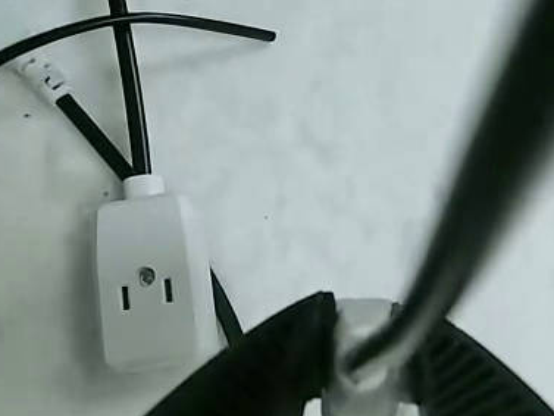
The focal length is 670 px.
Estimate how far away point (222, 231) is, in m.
0.216
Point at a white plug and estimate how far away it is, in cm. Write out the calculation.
Location: (153, 269)
Edges: (141, 175), (163, 365)
Size in pixels = sqrt((163 - 141)**2 + (365 - 175)**2) = 191 px
Physical size ~ 5.5 cm
Distance from the camera = focal length * physical size / size in pixels = 670 * 5.5 / 191 = 19.3 cm
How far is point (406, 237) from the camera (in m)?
0.225
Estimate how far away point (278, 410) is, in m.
0.101
